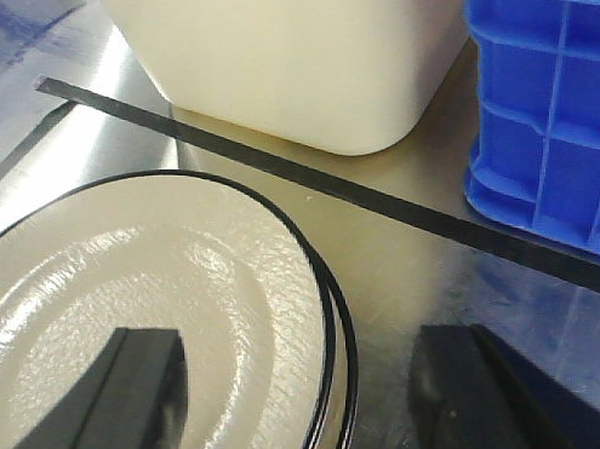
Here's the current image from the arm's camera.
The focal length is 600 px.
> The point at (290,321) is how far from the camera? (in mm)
280 millimetres
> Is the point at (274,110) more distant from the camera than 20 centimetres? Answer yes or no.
yes
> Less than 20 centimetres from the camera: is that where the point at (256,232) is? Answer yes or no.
no
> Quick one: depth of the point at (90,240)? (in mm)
333 millimetres
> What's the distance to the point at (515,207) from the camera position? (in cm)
31.5 centimetres
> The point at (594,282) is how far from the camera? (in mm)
297 millimetres
